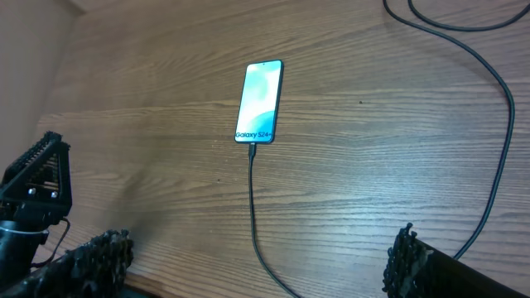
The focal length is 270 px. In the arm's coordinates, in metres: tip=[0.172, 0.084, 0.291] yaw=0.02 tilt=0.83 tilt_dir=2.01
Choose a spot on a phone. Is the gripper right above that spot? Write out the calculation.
Phone: at (262, 85)
Going straight down, the gripper lands at: (355, 237)
Error right in the picture ≈ -0.139 m
Error up in the picture ≈ 0.261 m
Picture right, in the arm's axes = (cos(yaw), sin(yaw)) = (cos(0.02), sin(0.02)) = (1.000, 0.020)
Picture up, in the arm's axes = (-sin(yaw), cos(yaw)) = (-0.020, 1.000)
Move = error right * picture right + error up * picture up = -0.139 * (1.000, 0.020) + 0.261 * (-0.020, 1.000) = (-0.144, 0.258) m
New position = tip + move = (0.172, 0.084) + (-0.144, 0.258) = (0.028, 0.342) m
Distance to move = sqrt((-0.144)^2 + 0.258^2) = 0.295 m
Lined up (within 0.02 m)? 0.295 >= 0.02, so no
